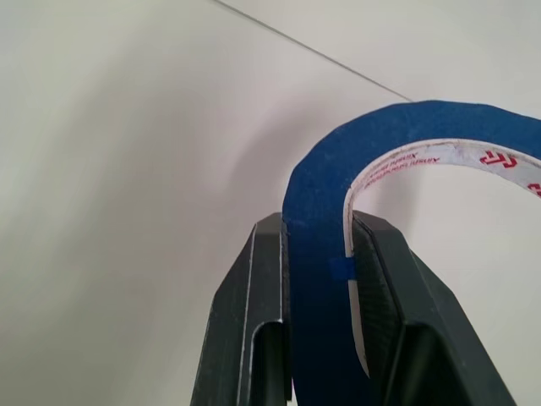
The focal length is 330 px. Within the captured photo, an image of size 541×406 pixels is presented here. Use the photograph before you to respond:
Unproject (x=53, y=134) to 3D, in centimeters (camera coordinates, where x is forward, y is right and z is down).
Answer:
(14.1, -9.1, -2.9)

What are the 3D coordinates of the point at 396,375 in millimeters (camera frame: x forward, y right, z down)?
(61, 24, 32)

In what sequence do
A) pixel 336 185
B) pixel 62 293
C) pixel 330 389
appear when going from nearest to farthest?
1. pixel 330 389
2. pixel 336 185
3. pixel 62 293

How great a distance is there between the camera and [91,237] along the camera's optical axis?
0.438 feet

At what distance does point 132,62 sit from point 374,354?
16.2 cm

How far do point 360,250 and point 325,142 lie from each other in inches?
1.42

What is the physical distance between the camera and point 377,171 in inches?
3.87

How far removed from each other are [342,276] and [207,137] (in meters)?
0.104

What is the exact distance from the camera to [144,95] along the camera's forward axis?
157 mm

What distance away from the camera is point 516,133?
98mm

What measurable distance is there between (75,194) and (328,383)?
121 millimetres

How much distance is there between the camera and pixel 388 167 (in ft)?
0.331

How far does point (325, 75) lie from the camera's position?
0.190m

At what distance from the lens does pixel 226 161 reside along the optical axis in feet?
0.516

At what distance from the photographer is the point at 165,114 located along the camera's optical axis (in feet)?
0.516

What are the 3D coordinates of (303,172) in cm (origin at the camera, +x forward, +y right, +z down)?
(9.6, 1.1, -0.8)

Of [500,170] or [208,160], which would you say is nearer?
[500,170]

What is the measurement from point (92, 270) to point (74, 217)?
0.91 inches

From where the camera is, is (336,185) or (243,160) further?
(243,160)

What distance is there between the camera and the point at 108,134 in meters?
0.148

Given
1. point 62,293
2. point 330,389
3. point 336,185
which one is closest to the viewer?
point 330,389

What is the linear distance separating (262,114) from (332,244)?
0.343 ft
